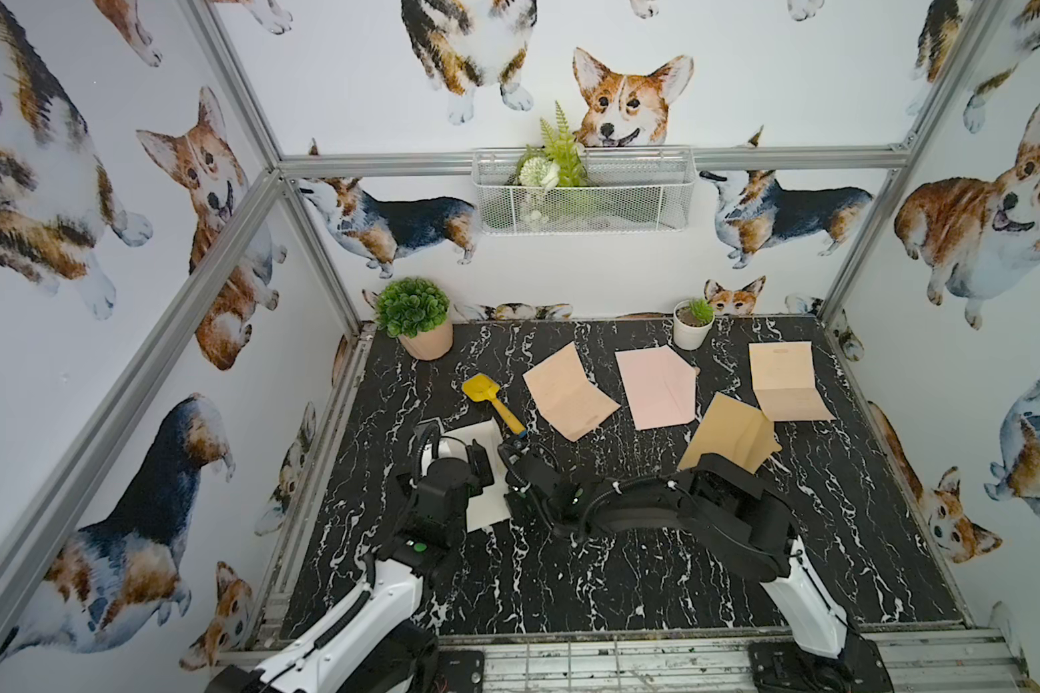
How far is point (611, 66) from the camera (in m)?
0.85
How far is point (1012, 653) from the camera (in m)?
0.77
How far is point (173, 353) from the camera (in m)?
0.65
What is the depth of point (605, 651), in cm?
78.6
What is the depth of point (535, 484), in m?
0.73
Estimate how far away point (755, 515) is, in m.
0.55
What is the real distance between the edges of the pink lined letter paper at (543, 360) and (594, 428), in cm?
18.1
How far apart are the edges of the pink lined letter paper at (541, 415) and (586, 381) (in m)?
0.13
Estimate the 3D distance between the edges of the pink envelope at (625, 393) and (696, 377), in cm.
16.2
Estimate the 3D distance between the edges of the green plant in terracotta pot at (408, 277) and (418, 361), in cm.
19.6
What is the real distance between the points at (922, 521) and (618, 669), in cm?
66.1
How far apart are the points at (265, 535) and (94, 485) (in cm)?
41.4
